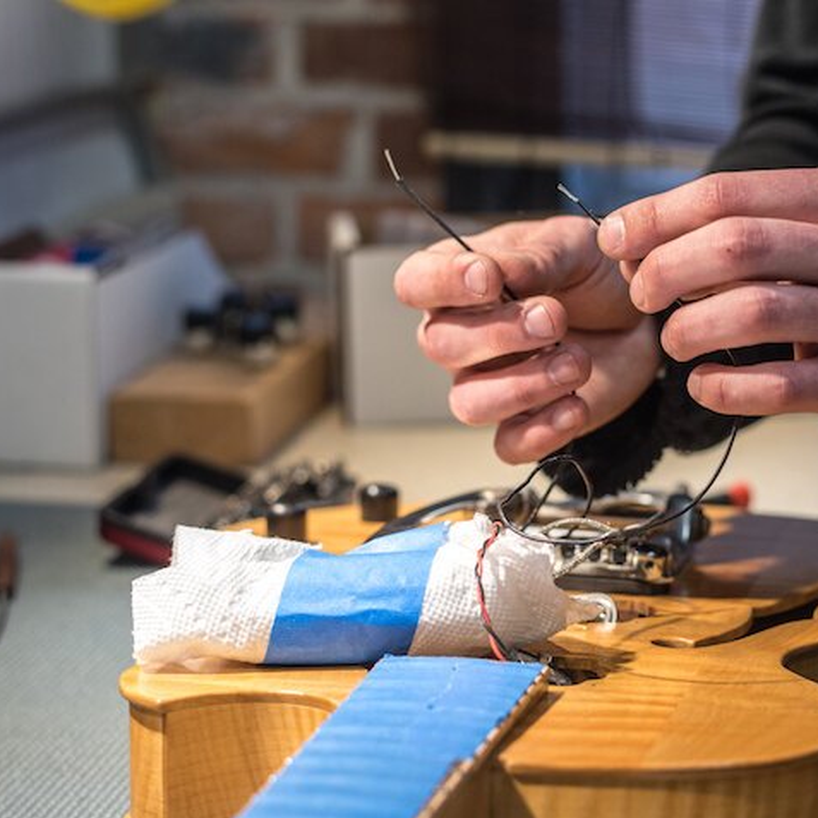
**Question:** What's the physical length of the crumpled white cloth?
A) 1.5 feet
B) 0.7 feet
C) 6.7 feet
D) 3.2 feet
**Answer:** B

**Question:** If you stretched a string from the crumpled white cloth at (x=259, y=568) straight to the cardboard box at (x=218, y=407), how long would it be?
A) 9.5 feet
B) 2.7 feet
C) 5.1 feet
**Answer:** B

